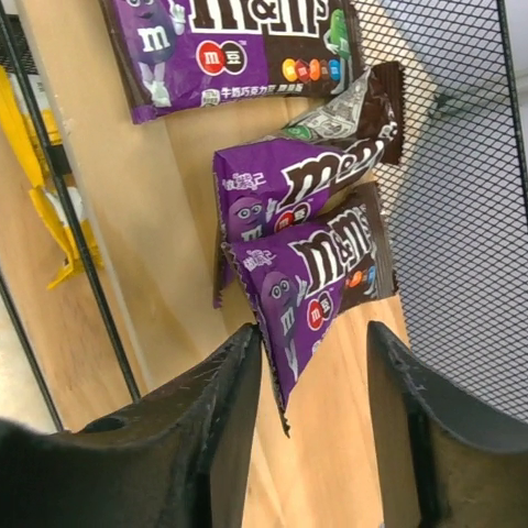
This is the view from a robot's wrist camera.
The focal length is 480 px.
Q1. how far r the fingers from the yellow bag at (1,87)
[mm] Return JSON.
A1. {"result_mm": 227}

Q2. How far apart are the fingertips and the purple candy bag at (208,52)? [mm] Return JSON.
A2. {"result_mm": 107}

